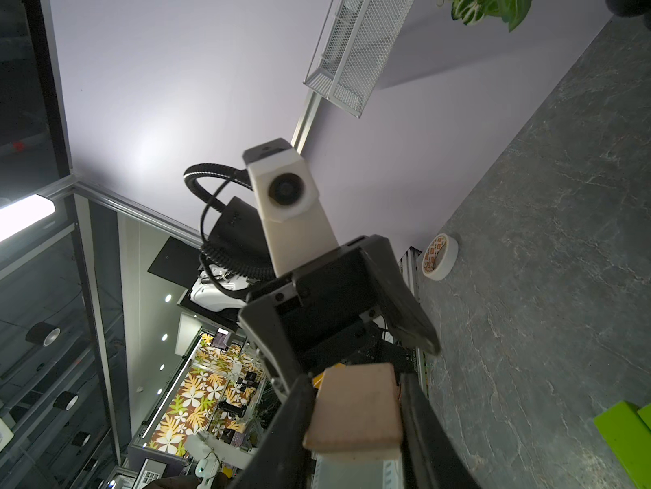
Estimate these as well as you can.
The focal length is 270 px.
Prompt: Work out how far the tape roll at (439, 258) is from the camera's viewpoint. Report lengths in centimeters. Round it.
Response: About 55 cm

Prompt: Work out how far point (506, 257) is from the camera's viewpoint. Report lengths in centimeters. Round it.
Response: About 39 cm

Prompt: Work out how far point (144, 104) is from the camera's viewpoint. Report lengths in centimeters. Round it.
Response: About 68 cm

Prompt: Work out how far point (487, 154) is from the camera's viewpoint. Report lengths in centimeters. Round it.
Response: About 55 cm

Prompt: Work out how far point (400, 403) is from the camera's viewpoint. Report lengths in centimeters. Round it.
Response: About 8 cm

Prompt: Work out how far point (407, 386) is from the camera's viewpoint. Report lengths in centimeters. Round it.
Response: About 8 cm

